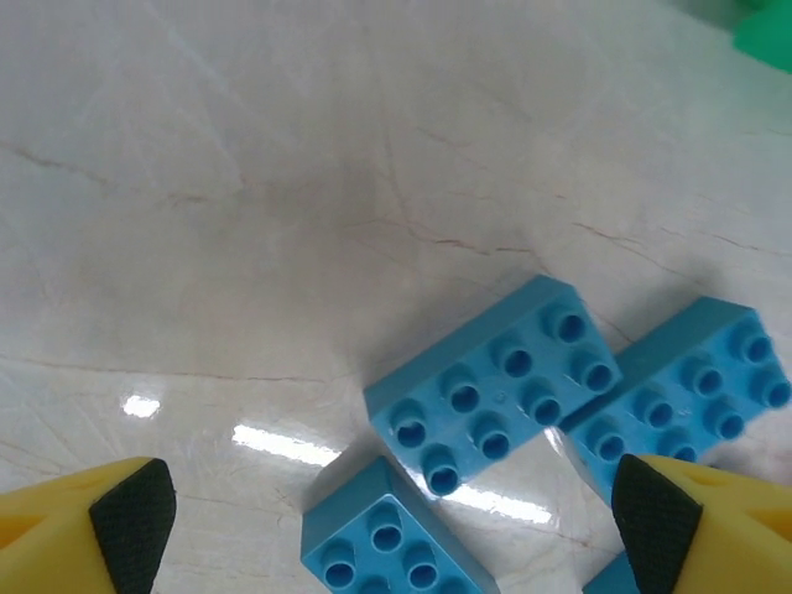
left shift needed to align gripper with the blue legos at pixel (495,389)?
Nope
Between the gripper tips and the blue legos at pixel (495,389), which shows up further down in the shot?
The gripper tips
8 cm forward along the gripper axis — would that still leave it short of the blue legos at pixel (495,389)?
Nope
